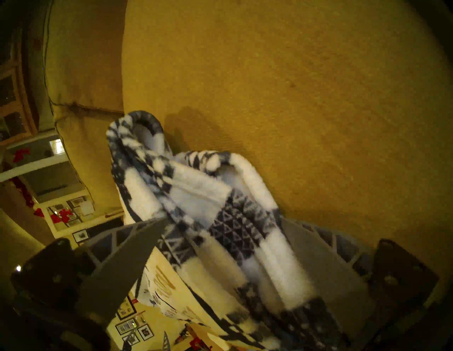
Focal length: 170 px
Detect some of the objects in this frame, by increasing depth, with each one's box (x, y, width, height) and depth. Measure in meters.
- tan couch: [47, 0, 406, 285]; 0.081 m
- framed picture: [48, 204, 17, 11]; 2.712 m
- red bow: [59, 209, 13, 14]; 2.842 m
- framed picture: [68, 196, 18, 12]; 2.960 m
- framed picture: [116, 318, 21, 17]; 3.410 m
- framed picture: [137, 324, 17, 17]; 3.516 m
- framed picture: [117, 295, 19, 25]; 3.716 m
- framed picture: [73, 230, 16, 13]; 3.901 m

